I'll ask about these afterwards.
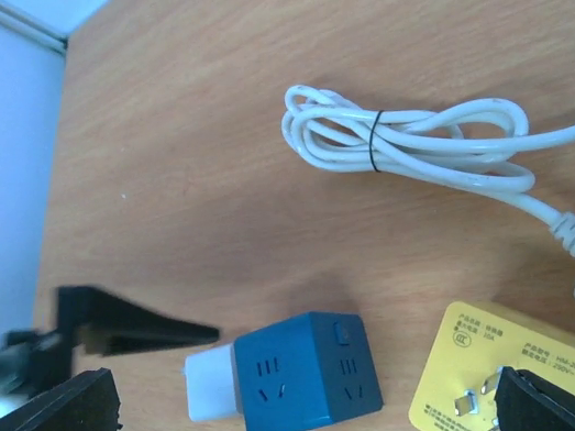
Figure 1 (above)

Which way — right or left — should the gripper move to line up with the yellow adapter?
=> Right
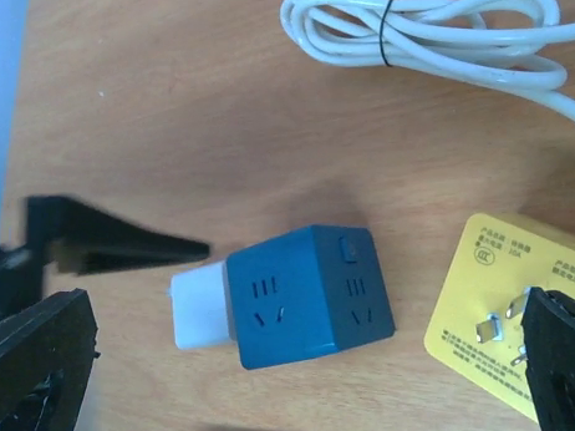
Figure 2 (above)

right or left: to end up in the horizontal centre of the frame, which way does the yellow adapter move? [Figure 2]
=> Left
